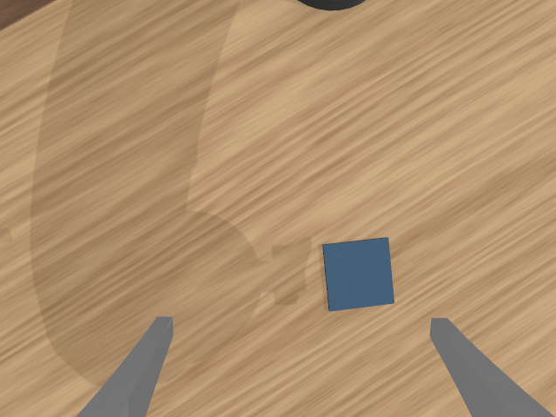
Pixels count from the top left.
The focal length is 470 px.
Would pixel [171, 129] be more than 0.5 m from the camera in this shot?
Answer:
No
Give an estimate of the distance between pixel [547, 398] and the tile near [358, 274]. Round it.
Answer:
Approximately 0.18 m
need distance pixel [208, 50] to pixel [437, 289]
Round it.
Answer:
Approximately 0.24 m
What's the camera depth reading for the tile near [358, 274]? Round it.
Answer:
Approximately 0.34 m
